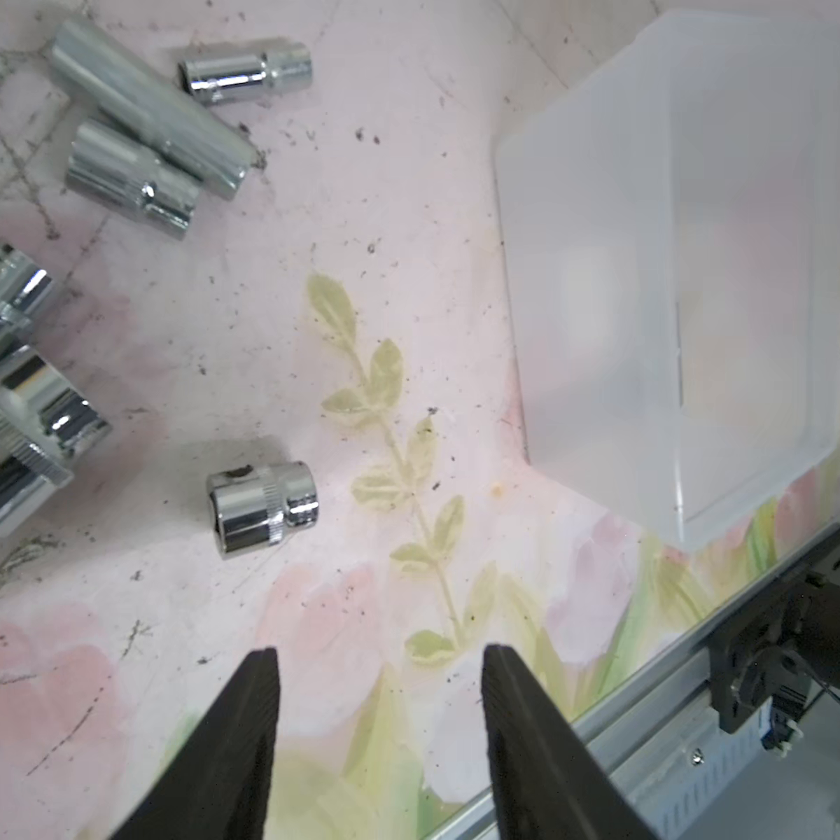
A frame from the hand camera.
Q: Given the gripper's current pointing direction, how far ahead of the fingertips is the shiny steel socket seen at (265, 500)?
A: Still 1.9 inches.
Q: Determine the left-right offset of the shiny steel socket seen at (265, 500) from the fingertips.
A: Estimate: 1.3 inches to the left.
